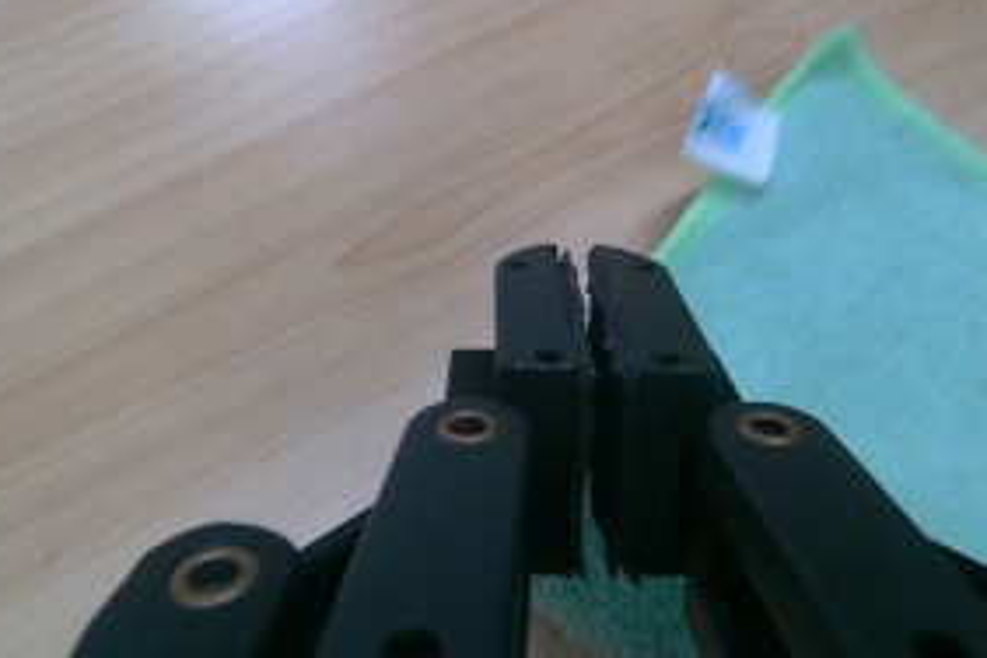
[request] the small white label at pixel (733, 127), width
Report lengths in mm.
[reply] 22 millimeters.
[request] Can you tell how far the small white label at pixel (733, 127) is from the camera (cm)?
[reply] 21.0 centimeters.
